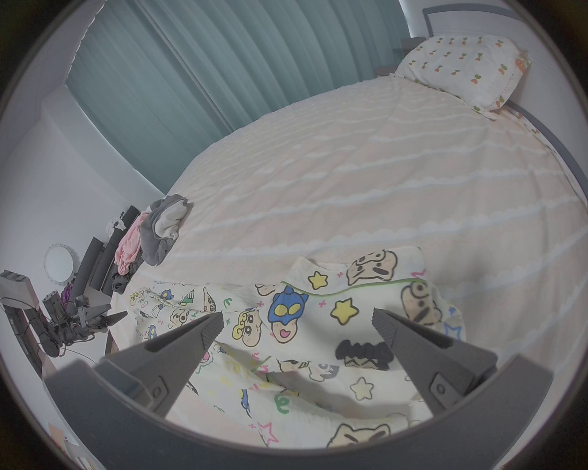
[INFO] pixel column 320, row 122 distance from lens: 45.0 cm
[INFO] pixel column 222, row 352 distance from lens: 14.5 cm
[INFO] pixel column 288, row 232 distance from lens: 24.5 cm
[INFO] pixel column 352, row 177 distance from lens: 25.1 cm
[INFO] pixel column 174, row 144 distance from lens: 138.2 cm
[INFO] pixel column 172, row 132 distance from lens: 124.7 cm
